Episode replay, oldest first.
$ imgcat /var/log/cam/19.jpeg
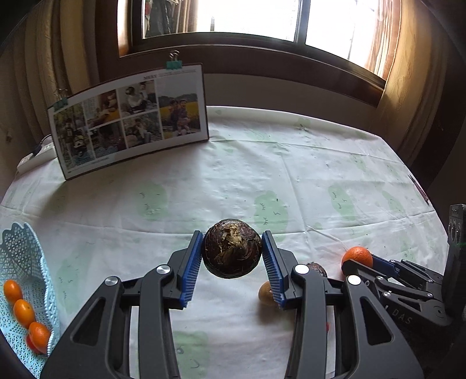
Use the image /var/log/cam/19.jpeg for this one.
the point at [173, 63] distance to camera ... 228 mm
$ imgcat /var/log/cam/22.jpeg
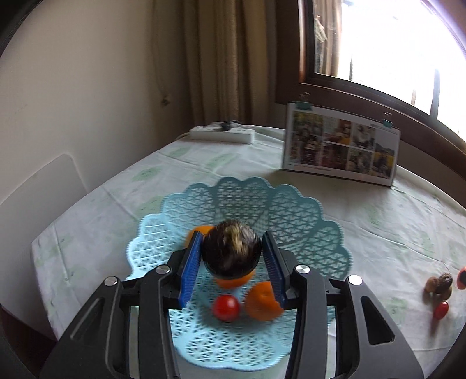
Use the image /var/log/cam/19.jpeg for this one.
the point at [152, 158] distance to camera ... 279 mm
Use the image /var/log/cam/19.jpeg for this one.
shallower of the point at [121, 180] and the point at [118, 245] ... The point at [118, 245]
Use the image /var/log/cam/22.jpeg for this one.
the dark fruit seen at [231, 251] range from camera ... 99 mm
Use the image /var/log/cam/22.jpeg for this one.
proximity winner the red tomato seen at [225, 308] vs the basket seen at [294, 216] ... The red tomato
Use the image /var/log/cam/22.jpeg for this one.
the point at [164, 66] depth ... 616 mm
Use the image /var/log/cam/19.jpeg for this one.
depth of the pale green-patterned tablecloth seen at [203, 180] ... 249 mm
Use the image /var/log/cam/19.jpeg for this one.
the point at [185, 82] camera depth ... 254 mm
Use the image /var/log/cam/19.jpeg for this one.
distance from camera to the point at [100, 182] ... 234 mm
